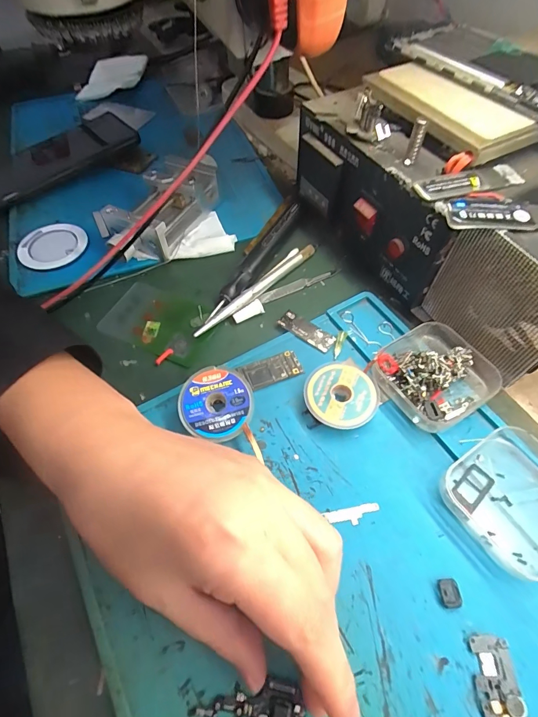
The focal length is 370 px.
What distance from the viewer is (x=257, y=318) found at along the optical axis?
0.929 ft

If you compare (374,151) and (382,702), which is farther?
(374,151)

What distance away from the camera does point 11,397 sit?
17.6 cm

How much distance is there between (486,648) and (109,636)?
0.176m

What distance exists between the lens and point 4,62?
0.505 metres

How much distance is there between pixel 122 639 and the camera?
17.7 cm

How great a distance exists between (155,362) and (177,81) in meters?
0.417

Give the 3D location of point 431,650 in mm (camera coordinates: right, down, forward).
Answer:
(75, 135, 172)

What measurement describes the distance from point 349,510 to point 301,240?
0.223 meters

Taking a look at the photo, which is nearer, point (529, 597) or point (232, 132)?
point (529, 597)

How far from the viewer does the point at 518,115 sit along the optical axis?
22.6 cm

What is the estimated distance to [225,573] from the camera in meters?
0.129

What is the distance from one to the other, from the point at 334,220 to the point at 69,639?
12.43 inches

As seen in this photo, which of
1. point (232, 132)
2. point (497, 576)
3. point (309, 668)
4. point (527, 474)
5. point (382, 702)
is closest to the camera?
point (309, 668)

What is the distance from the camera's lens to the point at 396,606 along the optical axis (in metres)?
0.182

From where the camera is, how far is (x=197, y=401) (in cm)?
23.0

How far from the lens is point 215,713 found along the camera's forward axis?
6.34 inches

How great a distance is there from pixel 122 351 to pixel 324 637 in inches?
8.46

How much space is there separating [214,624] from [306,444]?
4.10 inches

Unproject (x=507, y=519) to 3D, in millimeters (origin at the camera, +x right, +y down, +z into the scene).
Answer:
(126, 85, 196)

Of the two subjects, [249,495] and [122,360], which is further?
[122,360]

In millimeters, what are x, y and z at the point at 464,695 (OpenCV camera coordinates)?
(85, 148, 163)

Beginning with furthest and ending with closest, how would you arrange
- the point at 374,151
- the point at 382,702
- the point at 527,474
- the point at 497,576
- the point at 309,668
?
the point at 374,151 > the point at 527,474 > the point at 497,576 > the point at 382,702 > the point at 309,668
